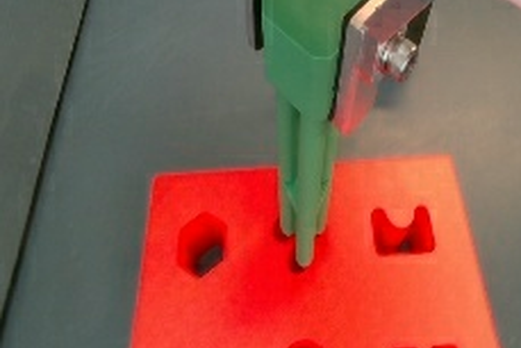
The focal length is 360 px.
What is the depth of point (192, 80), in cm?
37.3
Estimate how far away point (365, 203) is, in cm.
25.8
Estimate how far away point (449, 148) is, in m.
0.333
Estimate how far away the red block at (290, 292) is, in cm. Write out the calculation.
Physical size ≈ 22.7 cm
Opposite edges: (139, 292), (483, 292)
Apparent size = 483 − 139 = 344 px
Distance from the camera = focal length × physical size / apparent size = 360 × 22.7 / 344 = 23.8 cm
